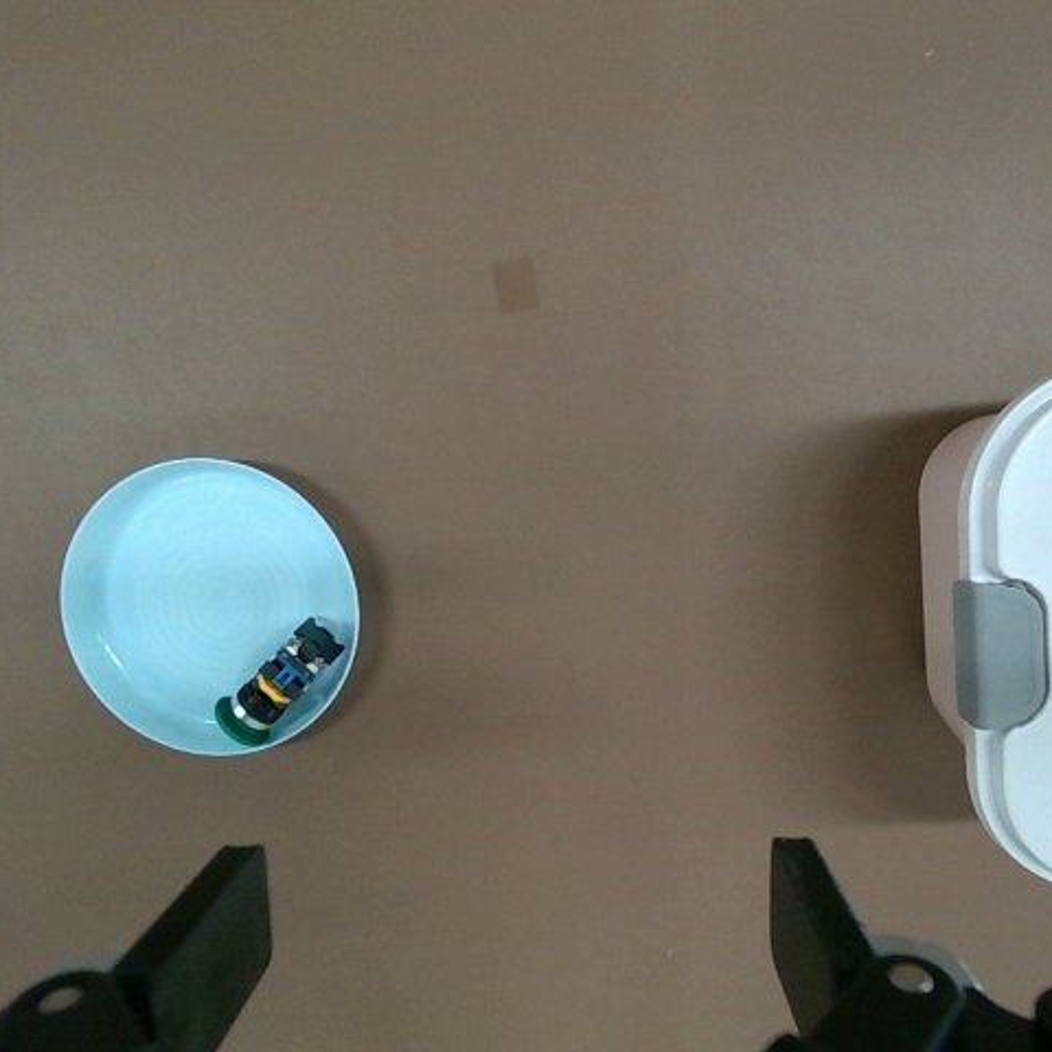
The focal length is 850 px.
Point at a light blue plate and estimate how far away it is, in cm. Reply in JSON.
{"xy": [200, 559], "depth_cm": 53.0}
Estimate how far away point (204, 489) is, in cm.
52.3
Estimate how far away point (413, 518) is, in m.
0.523
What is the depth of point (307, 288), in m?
0.505
